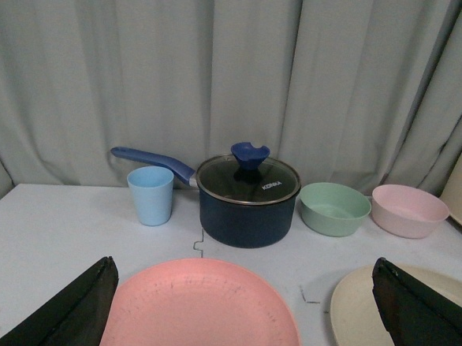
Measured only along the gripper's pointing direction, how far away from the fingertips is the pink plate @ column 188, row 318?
~18.0 centimeters.
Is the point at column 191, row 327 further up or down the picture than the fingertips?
Down.
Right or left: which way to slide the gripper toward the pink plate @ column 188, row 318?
Left.
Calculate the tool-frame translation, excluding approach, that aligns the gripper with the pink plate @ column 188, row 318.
Left by 3.5 centimeters / down by 25.6 centimeters.
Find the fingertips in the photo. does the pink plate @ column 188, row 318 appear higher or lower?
Lower.
